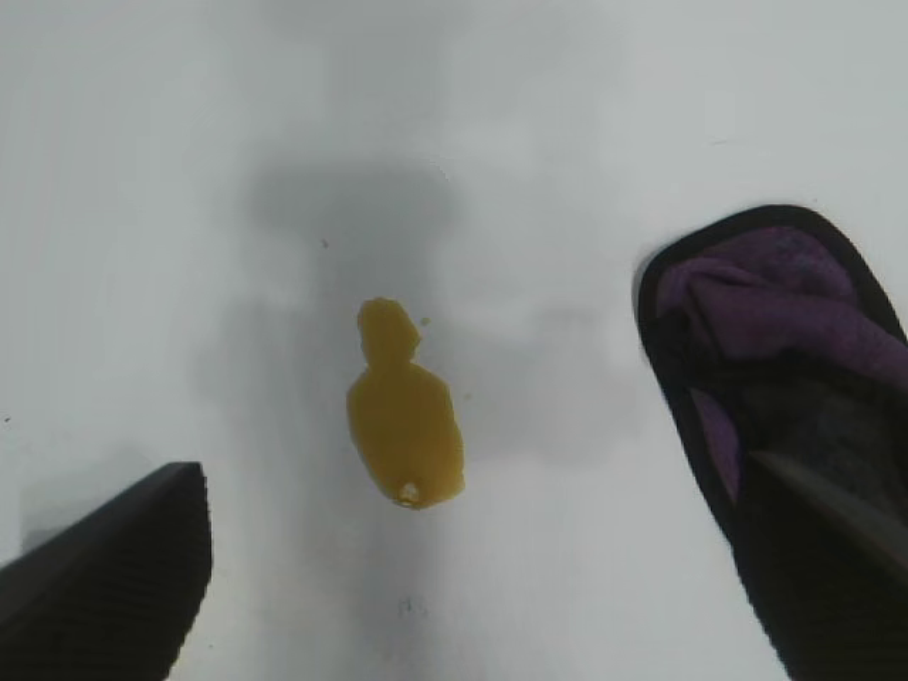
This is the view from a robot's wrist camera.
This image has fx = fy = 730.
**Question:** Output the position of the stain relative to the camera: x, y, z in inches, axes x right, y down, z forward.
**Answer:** (-0.9, 1.6, 11.5)

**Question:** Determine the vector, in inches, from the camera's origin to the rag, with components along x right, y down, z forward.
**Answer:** (4.2, 0.6, 9.6)

